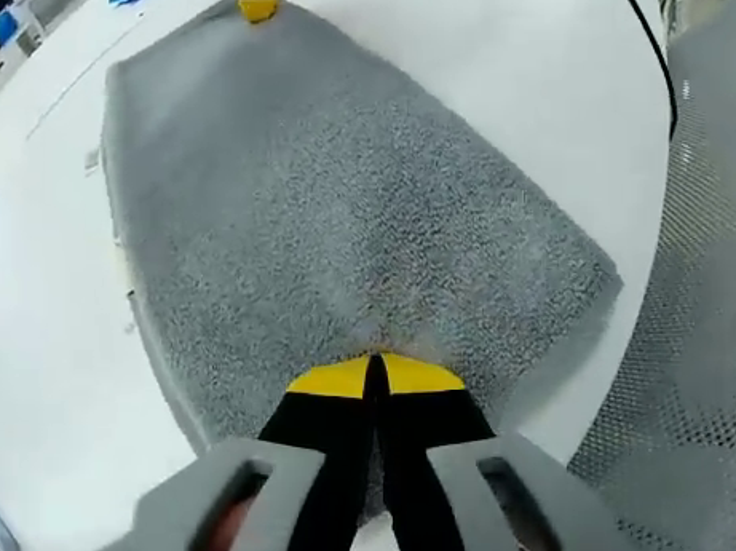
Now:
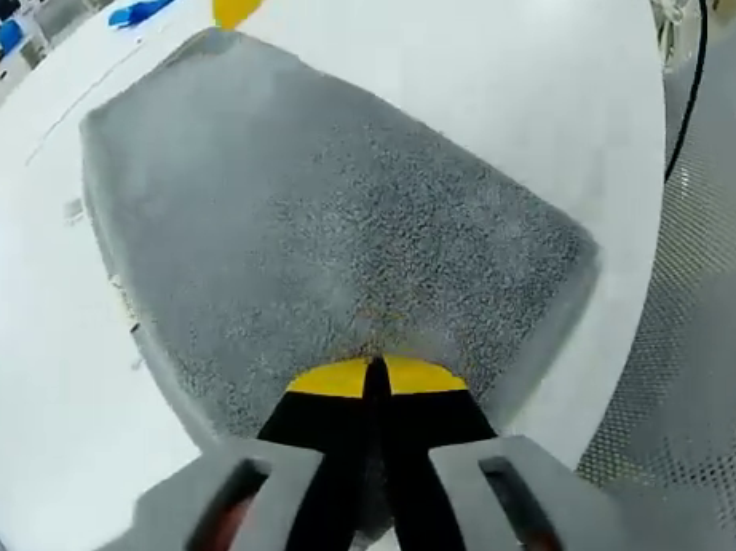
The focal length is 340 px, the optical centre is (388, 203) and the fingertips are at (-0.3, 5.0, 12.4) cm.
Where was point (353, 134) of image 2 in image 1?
[374, 116]
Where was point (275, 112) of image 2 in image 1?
[294, 81]
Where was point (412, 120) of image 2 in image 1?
[440, 107]
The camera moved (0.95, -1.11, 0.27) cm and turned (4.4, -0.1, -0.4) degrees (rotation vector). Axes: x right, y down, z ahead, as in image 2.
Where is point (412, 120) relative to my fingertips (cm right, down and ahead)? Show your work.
In image 1: (440, 107)
Lens distortion: too large to triangulate
Estimated depth ≈ 20.0 cm
Right of the camera = (x − centre x) × depth / focal length = (412 − 388) × 20.0 / 340 = 1.4 cm
Down from the camera = (y − centre y) × depth / focal length = (120 − 203) × 20.0 / 340 = -4.9 cm
Offset = (right, down, depth) − fingertips = (1.4, -4.9, 20.0) − (-0.3, 5.0, 12.4) = (1.7, -9.9, 7.6) cm
Between the fingers? no
